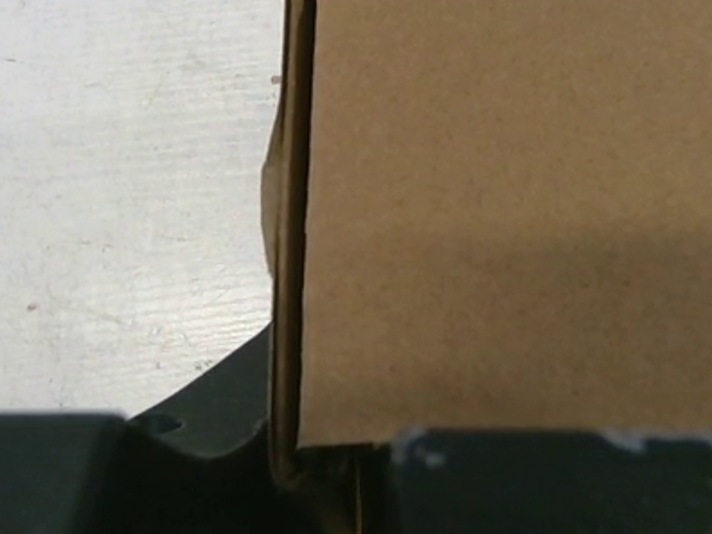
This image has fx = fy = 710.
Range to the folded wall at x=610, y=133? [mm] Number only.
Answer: 74
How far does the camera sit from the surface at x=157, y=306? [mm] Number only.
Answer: 251
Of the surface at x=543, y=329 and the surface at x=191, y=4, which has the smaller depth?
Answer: surface at x=543, y=329
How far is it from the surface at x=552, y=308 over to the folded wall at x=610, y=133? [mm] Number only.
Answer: 21
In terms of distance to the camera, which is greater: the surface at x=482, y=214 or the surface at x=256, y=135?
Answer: surface at x=256, y=135
